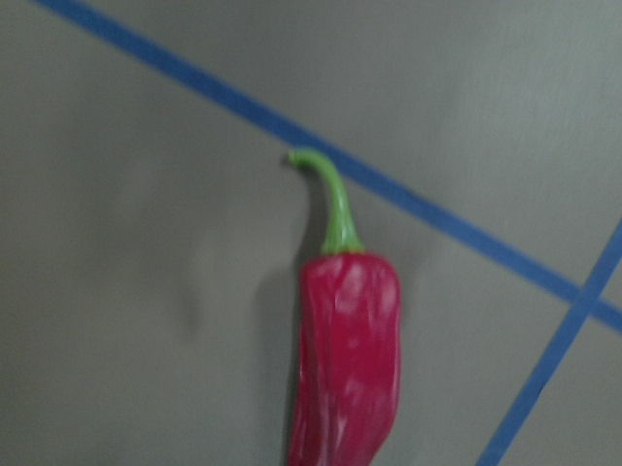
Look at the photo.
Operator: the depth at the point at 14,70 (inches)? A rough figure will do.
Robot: It's roughly 7 in from the lens.
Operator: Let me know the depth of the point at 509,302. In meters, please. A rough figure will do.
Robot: The camera is 0.21 m from the point at 509,302.
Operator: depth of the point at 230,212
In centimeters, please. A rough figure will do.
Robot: That's 20 cm.
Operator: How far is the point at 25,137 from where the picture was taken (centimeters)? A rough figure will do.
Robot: Around 19 cm.
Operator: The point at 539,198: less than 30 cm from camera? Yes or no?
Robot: Yes
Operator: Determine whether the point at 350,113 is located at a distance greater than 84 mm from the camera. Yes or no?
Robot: Yes
